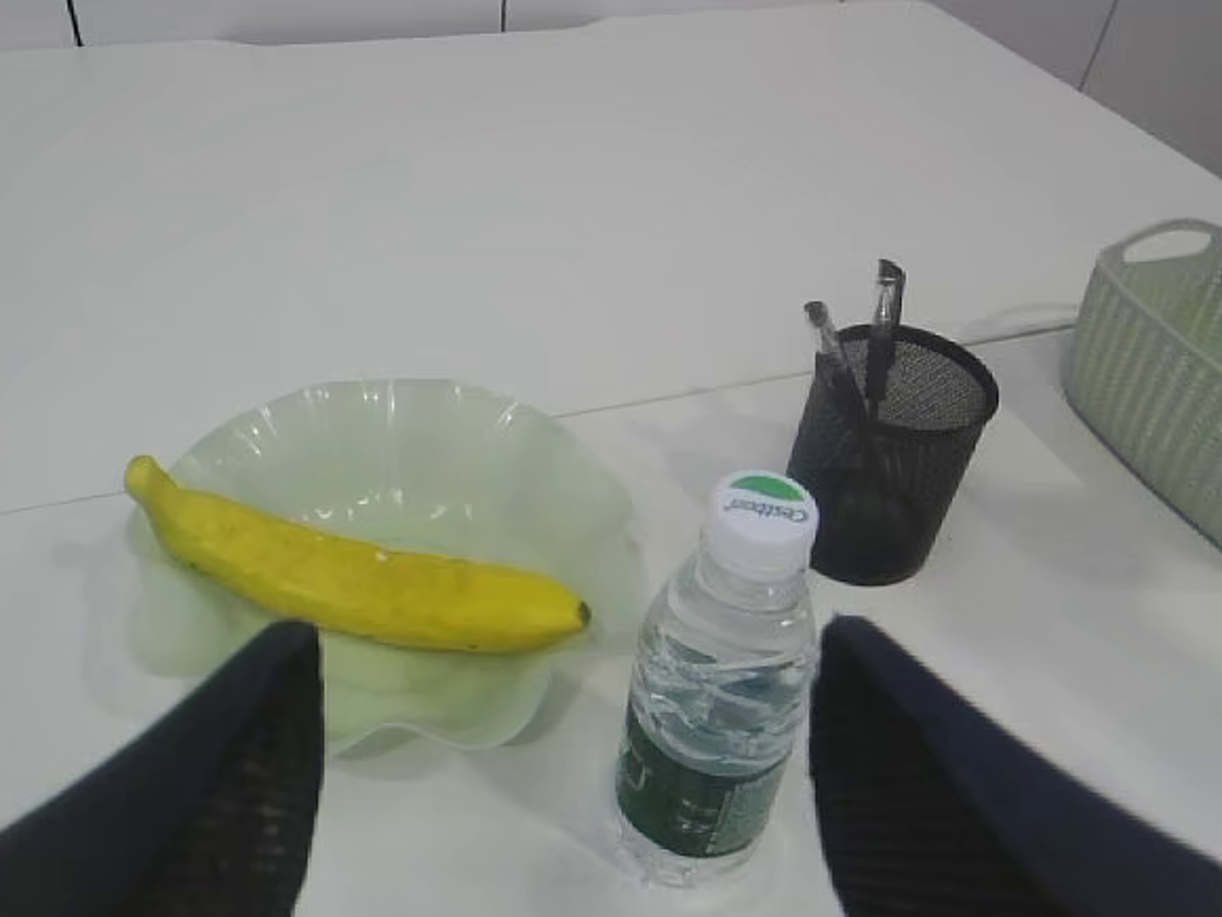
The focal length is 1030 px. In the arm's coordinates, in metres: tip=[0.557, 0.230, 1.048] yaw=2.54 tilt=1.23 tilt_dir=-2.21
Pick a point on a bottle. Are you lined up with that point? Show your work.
Bottle: pixel (723, 686)
Spot straight below the gripper: below the image
Gap right in the image ~ 0.069 m
Gap up in the image ~ 0.121 m
Image right, in the arm's axes = (cos(yaw), sin(yaw)) = (cos(2.54), sin(2.54)) = (-0.824, 0.566)
Image up, in the arm's axes = (-sin(yaw), cos(yaw)) = (-0.566, -0.824)
Move = gap right * image right + gap up * image up = 0.069 * (-0.824, 0.566) + 0.121 * (-0.566, -0.824) = (-0.125, -0.061) m
New position = tip + move = (0.557, 0.230) + (-0.125, -0.061) = (0.432, 0.169) m
Length of the move = sqrt((-0.125)**2 + (-0.061)**2) = 0.139 m
Lined up (within 0.02 m)? 0.139 >= 0.02, so no
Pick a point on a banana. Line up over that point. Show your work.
Banana: pixel (359, 576)
Spot straight below the gripper: below the image
Gap right in the image ~ -0.062 m
Gap up in the image ~ 0.230 m
Image right, in the arm's axes = (cos(yaw), sin(yaw)) = (cos(2.54), sin(2.54)) = (-0.824, 0.566)
Image up, in the arm's axes = (-sin(yaw), cos(yaw)) = (-0.566, -0.824)
Move = gap right * image right + gap up * image up = -0.062 * (-0.824, 0.566) + 0.230 * (-0.566, -0.824) = (-0.079, -0.225) m
New position = tip + move = (0.557, 0.230) + (-0.079, -0.225) = (0.478, 0.005) m
Length of the move = sqrt((-0.079)**2 + (-0.225)**2) = 0.238 m
Lined up before the move (within 0.02 m)? 0.238 >= 0.02, so no
